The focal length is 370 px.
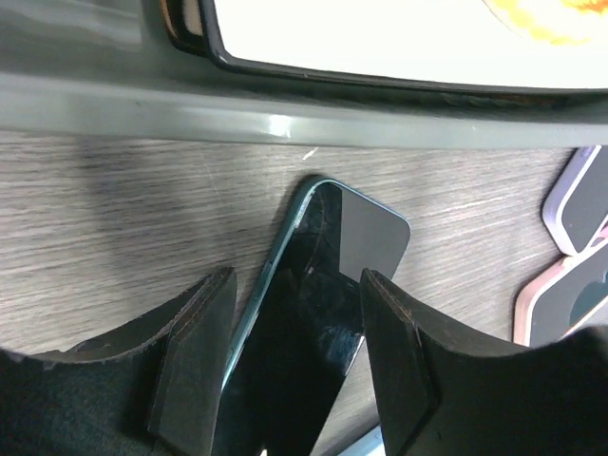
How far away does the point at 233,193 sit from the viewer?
14.4cm

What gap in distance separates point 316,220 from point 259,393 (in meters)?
0.09

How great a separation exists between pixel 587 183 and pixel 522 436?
0.28 metres

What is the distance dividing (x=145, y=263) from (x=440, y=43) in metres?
0.12

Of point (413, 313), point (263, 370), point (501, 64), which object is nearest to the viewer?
point (413, 313)

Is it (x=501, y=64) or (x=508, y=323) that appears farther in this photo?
(x=508, y=323)

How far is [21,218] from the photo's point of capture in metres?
0.11

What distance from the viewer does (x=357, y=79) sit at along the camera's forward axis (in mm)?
108

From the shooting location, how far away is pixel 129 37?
0.11 meters

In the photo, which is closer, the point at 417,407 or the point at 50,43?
the point at 417,407

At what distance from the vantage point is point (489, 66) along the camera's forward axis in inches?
5.21

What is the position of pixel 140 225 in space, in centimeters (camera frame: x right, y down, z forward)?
(-5.8, -0.2, 13.1)

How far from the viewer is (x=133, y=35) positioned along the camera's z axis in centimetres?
11.2

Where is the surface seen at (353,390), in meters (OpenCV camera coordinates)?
(0.028, 0.093, 0.215)

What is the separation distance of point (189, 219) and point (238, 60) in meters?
0.07

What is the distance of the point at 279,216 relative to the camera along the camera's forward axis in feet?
0.52

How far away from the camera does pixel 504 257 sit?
255 mm

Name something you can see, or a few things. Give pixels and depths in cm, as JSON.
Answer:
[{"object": "phone", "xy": [318, 294], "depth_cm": 17.3}]
